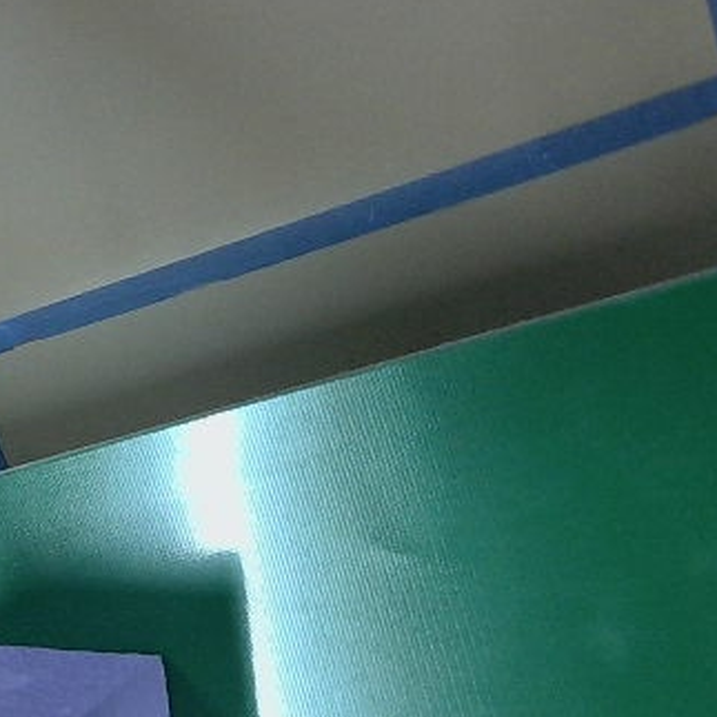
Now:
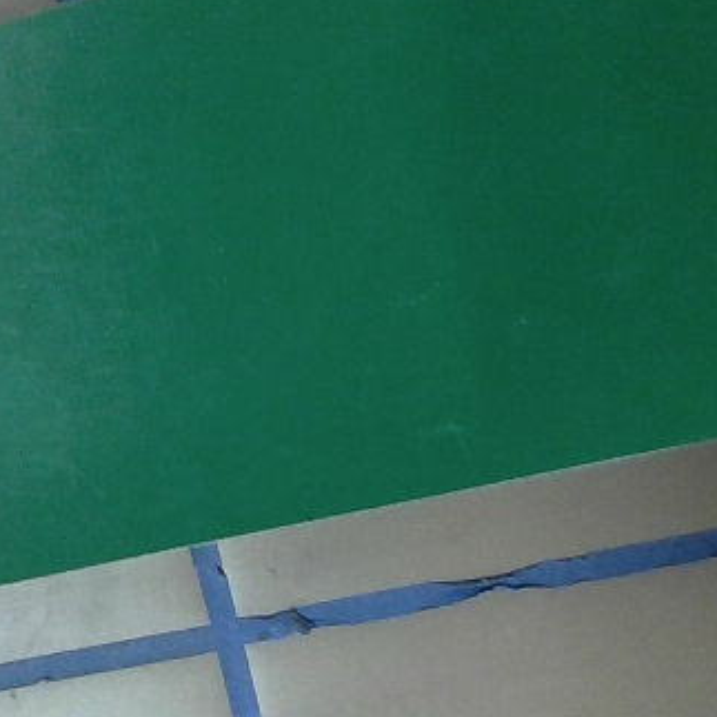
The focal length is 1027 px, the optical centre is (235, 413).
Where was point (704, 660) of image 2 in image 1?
out of view
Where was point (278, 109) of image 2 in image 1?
out of view
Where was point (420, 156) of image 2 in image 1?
out of view
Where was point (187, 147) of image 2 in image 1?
out of view
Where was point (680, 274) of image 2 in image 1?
out of view
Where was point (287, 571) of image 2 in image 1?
out of view
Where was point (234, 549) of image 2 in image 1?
out of view
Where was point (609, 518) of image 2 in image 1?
out of view
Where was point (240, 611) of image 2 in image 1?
out of view
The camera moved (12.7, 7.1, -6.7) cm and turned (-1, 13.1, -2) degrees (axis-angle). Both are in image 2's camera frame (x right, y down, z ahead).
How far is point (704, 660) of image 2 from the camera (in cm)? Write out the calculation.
Match in image 1: out of view, so can't triangulate
Depth ≈ 34.2 cm
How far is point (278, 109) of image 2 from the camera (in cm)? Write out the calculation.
Match in image 1: out of view, so can't triangulate
Depth ≈ 27.2 cm
